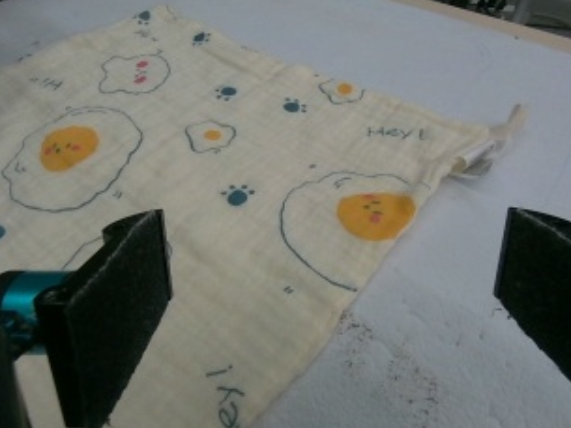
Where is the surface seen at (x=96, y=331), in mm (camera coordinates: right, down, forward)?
(-32, 20, 69)

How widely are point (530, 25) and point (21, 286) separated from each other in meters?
2.151

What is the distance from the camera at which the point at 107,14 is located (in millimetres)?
356

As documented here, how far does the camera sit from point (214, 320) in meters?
0.164

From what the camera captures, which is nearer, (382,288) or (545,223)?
(545,223)

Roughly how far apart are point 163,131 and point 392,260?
15.4 cm

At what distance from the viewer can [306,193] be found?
0.688 feet

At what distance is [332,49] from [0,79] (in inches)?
9.44

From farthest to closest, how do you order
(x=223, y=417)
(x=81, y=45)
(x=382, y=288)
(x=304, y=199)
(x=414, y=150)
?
(x=81, y=45)
(x=414, y=150)
(x=304, y=199)
(x=382, y=288)
(x=223, y=417)

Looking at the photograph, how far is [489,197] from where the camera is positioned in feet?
0.678

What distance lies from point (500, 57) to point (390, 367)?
0.848 ft

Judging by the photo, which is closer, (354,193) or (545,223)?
(545,223)

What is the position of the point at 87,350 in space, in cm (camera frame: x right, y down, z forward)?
(-3.2, 2.2, 6.6)

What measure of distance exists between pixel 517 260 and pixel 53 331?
3.62 inches

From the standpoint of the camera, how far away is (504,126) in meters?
0.244

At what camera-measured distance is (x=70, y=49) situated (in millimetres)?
315

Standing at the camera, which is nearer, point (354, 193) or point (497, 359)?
point (497, 359)

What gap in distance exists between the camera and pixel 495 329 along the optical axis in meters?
0.160

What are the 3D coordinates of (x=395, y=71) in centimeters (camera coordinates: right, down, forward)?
(7.8, -10.1, 28.6)

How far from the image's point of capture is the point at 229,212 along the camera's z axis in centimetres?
20.2

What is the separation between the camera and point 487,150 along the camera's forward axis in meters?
0.227

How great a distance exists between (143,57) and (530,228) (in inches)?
11.72

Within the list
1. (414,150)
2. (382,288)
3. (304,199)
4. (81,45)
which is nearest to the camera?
(382,288)
